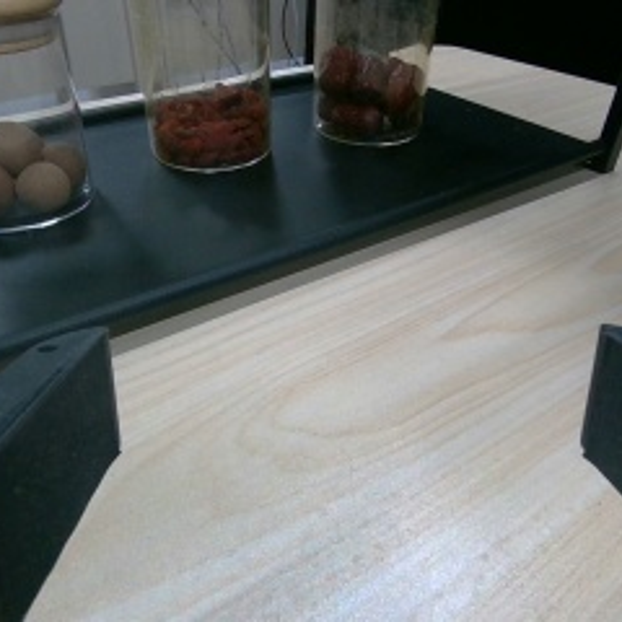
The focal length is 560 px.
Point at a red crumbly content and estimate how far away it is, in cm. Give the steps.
Location: (211, 123)
Edges: (154, 125), (268, 125)
Apparent span = 268 - 154 = 114 px
True span ≈ 5.7 cm
Distance from the camera = focal length × true span / apparent span = 560 × 5.7 / 114 = 28.0 cm
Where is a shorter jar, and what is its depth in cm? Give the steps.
Location: (371, 32)
Edges: (314, 72), (426, 72)
Apparent span = 426 - 314 = 112 px
True span ≈ 6.1 cm
Distance from the camera = focal length × true span / apparent span = 560 × 6.1 / 112 = 30.5 cm
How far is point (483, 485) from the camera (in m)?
0.151
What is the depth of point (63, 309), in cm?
19.6
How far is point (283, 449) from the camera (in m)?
0.159
